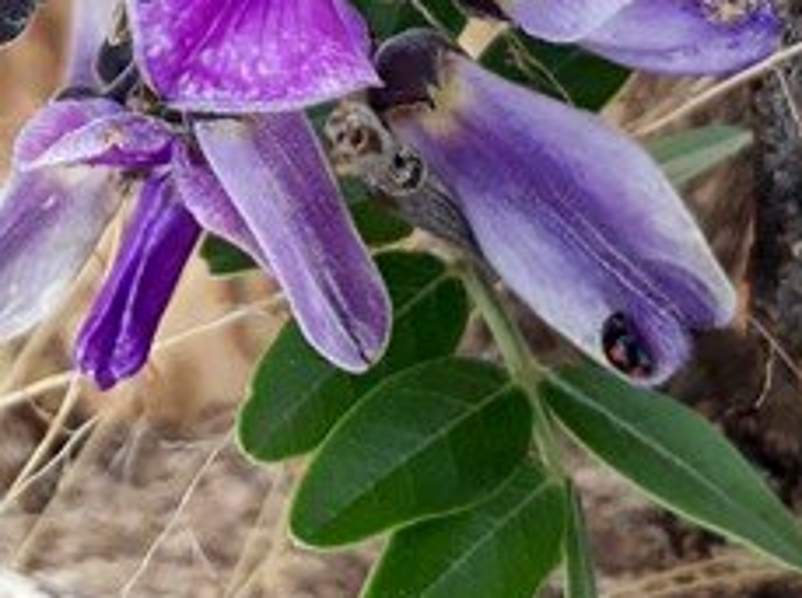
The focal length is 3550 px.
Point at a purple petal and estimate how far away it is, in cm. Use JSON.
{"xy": [569, 218], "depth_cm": 26.4}
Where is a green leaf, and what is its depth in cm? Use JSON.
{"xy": [677, 463], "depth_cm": 28.8}
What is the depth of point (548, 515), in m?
0.291
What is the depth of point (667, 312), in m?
0.263
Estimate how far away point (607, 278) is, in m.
0.263
